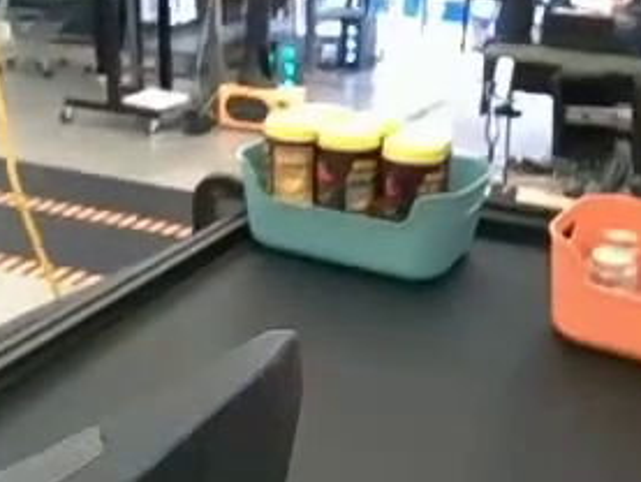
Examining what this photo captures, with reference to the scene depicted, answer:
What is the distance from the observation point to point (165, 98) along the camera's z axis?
14.374 feet

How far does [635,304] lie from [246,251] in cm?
33.3

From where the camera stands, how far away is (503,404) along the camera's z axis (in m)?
0.452

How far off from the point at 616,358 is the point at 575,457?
0.432ft

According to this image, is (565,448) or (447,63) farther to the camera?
(447,63)

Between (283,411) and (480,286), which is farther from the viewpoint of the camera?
(480,286)

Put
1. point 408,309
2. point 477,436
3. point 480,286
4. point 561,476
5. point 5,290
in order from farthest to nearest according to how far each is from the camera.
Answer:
point 5,290 > point 480,286 > point 408,309 > point 477,436 > point 561,476

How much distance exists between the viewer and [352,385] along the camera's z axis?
471 millimetres

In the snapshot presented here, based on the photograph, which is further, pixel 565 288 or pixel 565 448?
pixel 565 288

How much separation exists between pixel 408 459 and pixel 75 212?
9.737 feet

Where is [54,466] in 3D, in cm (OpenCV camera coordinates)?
(-2.4, 2.1, 7.3)

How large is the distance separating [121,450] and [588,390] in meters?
0.444

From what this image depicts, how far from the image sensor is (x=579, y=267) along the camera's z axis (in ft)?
1.619

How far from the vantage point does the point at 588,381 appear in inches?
18.73

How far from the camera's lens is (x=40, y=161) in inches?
150.39

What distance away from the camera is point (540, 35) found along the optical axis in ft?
3.574

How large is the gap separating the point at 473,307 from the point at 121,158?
11.619 ft

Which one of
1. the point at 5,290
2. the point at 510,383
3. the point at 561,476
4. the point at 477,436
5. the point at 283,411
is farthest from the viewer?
the point at 5,290

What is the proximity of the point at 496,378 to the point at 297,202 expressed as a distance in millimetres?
255

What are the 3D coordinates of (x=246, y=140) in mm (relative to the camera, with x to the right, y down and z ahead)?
(-387, -558, 4314)

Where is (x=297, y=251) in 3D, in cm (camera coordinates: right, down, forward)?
(-1.7, 0.9, 65.7)

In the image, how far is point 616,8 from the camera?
1.030 meters

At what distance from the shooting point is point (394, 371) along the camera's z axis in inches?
19.17
